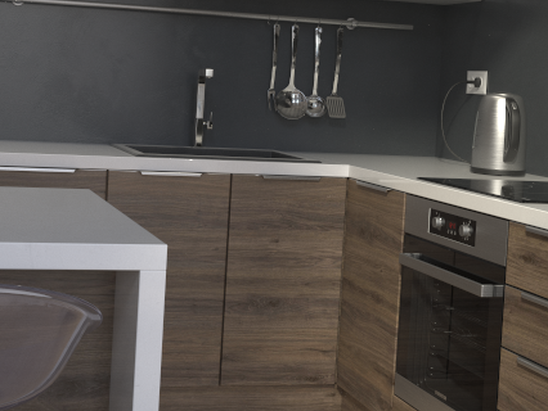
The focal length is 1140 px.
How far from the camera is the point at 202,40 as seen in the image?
418cm

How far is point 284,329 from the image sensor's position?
148 inches

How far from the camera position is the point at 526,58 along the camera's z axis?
3.87 meters

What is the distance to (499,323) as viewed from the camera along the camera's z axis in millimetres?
2824

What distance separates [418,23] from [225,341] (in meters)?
1.53

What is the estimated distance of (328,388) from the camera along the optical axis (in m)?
3.89

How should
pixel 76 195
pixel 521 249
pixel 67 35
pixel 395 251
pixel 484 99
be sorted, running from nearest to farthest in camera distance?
1. pixel 76 195
2. pixel 521 249
3. pixel 395 251
4. pixel 484 99
5. pixel 67 35

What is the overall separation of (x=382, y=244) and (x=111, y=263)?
1.86 m

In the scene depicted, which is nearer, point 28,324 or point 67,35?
point 28,324

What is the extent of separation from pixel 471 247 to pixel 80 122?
1688mm

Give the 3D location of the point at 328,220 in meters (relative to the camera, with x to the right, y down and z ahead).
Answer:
(0.18, 0.05, 3.77)

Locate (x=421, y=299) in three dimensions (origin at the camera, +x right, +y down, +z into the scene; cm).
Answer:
(41, 26, 324)

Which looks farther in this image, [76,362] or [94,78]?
[94,78]

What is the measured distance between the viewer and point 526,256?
2702 millimetres

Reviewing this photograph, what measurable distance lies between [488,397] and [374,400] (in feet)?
2.32

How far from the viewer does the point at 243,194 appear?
12.0ft

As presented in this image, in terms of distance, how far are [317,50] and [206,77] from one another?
547 mm

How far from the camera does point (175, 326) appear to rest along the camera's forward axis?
3.65 metres

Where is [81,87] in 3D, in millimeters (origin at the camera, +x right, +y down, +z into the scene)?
(-692, -423, 4065)

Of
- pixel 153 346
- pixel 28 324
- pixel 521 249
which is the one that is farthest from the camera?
pixel 521 249

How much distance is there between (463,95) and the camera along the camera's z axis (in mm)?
4297

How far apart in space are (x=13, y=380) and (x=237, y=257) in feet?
7.16
